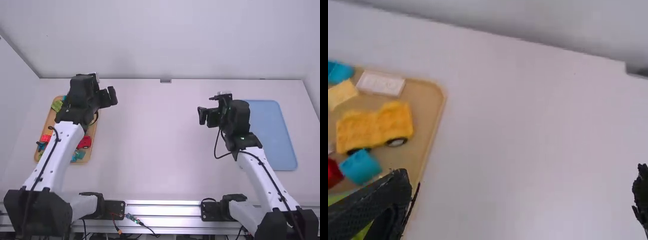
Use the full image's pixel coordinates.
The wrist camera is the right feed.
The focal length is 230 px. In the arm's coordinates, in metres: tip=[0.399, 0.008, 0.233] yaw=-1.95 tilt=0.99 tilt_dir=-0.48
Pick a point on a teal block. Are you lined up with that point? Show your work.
Teal block: pixel (360, 166)
Where the gripper would land if lowered vertically: (493, 219)
Error right in the image ≈ -0.173 m
Error up in the image ≈ 0.055 m
Image right, in the arm's axes = (cos(yaw), sin(yaw)) = (cos(-1.95), sin(-1.95)) = (-0.370, -0.929)
Image up, in the arm's axes = (-sin(yaw), cos(yaw)) = (0.929, -0.370)
Move = error right · image right + error up · image up = -0.173 · (-0.370, -0.929) + 0.055 · (0.929, -0.370) = (0.115, 0.140) m
Target = tip + move = (0.399, 0.008) + (0.115, 0.140) = (0.514, 0.148) m
Length of the move = √(0.115² + 0.140²) = 0.181 m
Lined up (within 0.02 m)? 0.181 ≥ 0.02, so no
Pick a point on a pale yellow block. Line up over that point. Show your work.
Pale yellow block: pixel (340, 94)
Where the gripper would land if lowered vertically: (493, 219)
Error right in the image ≈ -0.233 m
Error up in the image ≈ 0.156 m
Image right, in the arm's axes = (cos(yaw), sin(yaw)) = (cos(-1.95), sin(-1.95)) = (-0.370, -0.929)
Image up, in the arm's axes = (-sin(yaw), cos(yaw)) = (0.929, -0.370)
Move = error right · image right + error up · image up = -0.233 · (-0.370, -0.929) + 0.156 · (0.929, -0.370) = (0.231, 0.159) m
Target = tip + move = (0.399, 0.008) + (0.231, 0.159) = (0.630, 0.167) m
Length of the move = √(0.231² + 0.159²) = 0.280 m
Lined up before moving (within 0.02 m)? 0.280 ≥ 0.02, so no
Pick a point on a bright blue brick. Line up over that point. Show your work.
Bright blue brick: pixel (336, 72)
Where the gripper would land if lowered vertically: (493, 219)
Error right in the image ≈ -0.250 m
Error up in the image ≈ 0.193 m
Image right, in the arm's axes = (cos(yaw), sin(yaw)) = (cos(-1.95), sin(-1.95)) = (-0.370, -0.929)
Image up, in the arm's axes = (-sin(yaw), cos(yaw)) = (0.929, -0.370)
Move = error right · image right + error up · image up = -0.250 · (-0.370, -0.929) + 0.193 · (0.929, -0.370) = (0.272, 0.161) m
Target = tip + move = (0.399, 0.008) + (0.272, 0.161) = (0.671, 0.169) m
Length of the move = √(0.272² + 0.161²) = 0.316 m
Lined up before moving (within 0.02 m)? 0.316 ≥ 0.02, so no
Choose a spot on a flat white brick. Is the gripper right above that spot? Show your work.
Flat white brick: pixel (380, 83)
Where the gripper would land if lowered vertically: (493, 219)
Error right in the image ≈ -0.190 m
Error up in the image ≈ 0.187 m
Image right, in the arm's axes = (cos(yaw), sin(yaw)) = (cos(-1.95), sin(-1.95)) = (-0.370, -0.929)
Image up, in the arm's axes = (-sin(yaw), cos(yaw)) = (0.929, -0.370)
Move = error right · image right + error up · image up = -0.190 · (-0.370, -0.929) + 0.187 · (0.929, -0.370) = (0.244, 0.107) m
Target = tip + move = (0.399, 0.008) + (0.244, 0.107) = (0.643, 0.115) m
Length of the move = √(0.244² + 0.107²) = 0.266 m
Lined up (within 0.02 m)? 0.266 ≥ 0.02, so no
